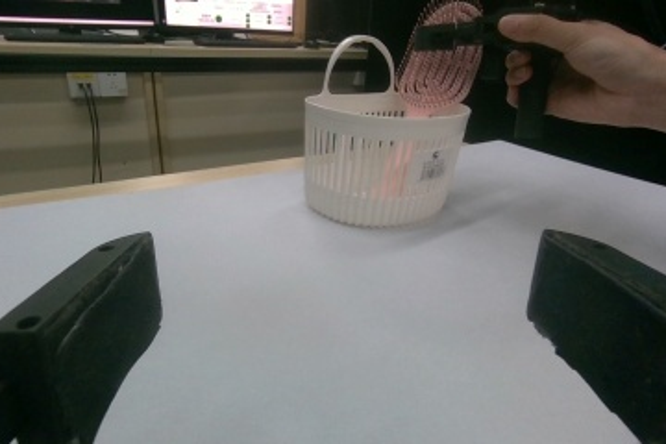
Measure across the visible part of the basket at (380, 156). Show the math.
Physical span ≈ 14.0 cm
Edges: (305, 115), (456, 157)
Span in the image = √((456 - 305)² + (157 - 115)²) = 157 px
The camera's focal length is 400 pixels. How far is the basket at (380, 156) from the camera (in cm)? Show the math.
Depth = focal length · physical span / span in the image = 400 · 14.0 / 157 = 35.7 cm
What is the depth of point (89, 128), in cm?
130.8
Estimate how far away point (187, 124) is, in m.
1.505
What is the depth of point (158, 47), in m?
1.290
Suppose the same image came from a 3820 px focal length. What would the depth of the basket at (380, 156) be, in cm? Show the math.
Depth = focal length · physical span / span in the image = 3820 · 14.0 / 157 = 340.6 cm
